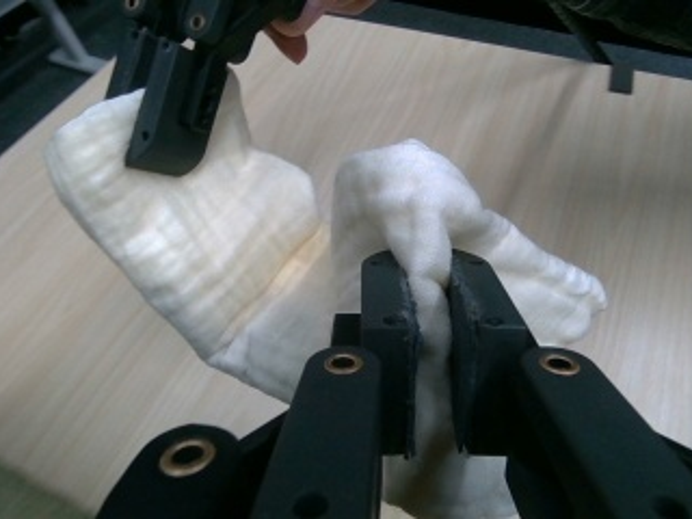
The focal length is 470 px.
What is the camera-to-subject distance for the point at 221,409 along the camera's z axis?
0.986ft

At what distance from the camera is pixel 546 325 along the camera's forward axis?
0.365 ft

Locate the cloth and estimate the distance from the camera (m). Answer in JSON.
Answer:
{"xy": [414, 217], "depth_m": 0.096}

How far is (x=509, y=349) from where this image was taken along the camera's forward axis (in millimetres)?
73

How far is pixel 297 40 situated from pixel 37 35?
221.1 cm

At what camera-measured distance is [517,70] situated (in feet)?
1.481

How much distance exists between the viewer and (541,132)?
0.401 meters

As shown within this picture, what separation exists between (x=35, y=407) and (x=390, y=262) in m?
0.318

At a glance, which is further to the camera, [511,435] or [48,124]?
[48,124]

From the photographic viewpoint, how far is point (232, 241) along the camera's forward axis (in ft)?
0.568

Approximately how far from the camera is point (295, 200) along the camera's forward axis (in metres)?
0.186

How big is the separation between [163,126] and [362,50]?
39.9cm

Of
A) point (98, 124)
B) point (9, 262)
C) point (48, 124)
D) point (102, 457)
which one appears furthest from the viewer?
point (48, 124)

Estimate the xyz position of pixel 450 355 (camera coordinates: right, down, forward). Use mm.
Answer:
(20, 18, 88)

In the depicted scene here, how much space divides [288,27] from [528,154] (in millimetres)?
288

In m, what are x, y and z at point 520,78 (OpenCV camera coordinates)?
(0.170, -0.176, 0.444)

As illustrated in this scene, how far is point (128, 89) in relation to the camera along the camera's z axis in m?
0.151

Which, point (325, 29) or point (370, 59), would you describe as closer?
point (370, 59)
